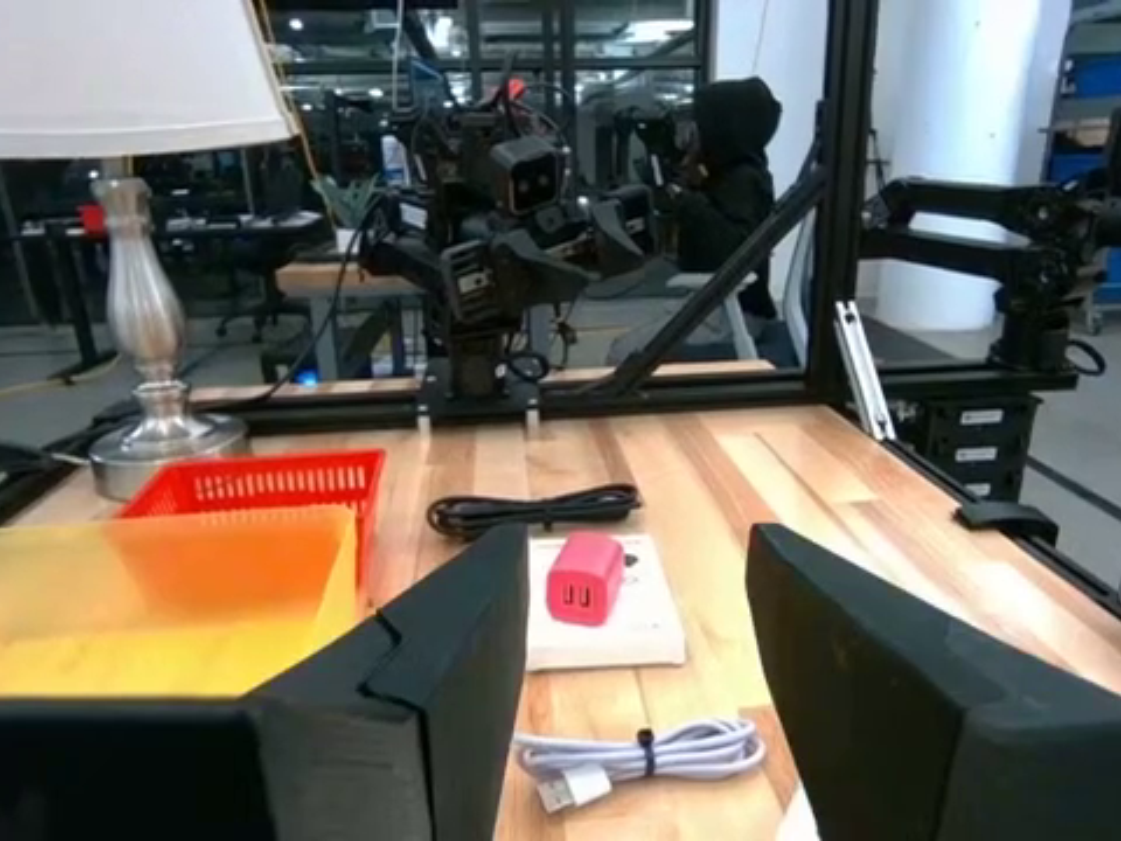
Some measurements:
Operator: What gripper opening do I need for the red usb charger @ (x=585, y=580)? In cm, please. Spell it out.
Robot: four centimetres
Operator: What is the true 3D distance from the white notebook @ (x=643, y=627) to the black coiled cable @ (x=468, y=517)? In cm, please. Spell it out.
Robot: eighteen centimetres
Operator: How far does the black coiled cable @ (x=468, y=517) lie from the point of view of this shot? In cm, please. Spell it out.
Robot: fifty-three centimetres
